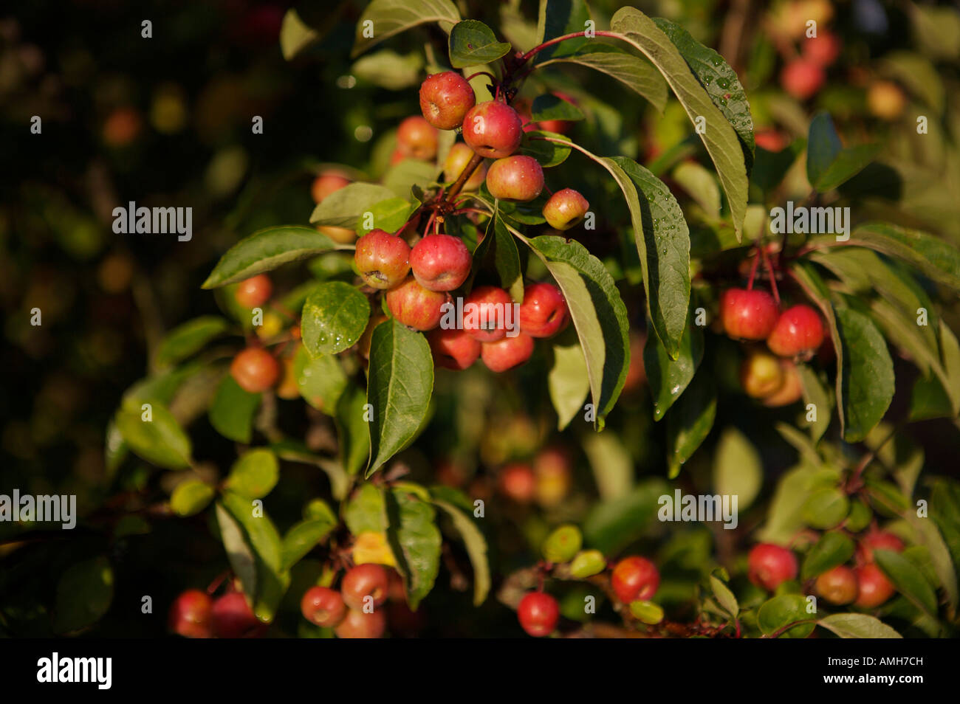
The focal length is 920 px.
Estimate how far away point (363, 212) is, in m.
0.399
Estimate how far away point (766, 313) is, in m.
0.420
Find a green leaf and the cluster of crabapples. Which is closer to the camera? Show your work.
Green leaf: pixel (692, 105), depth ≈ 34.9 cm
Cluster of crabapples: pixel (834, 579), depth ≈ 47.3 cm
Depths: 34.9 < 47.3
Closer to the camera: green leaf
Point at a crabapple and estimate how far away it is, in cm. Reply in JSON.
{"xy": [441, 262], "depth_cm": 35.4}
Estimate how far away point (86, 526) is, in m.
0.447
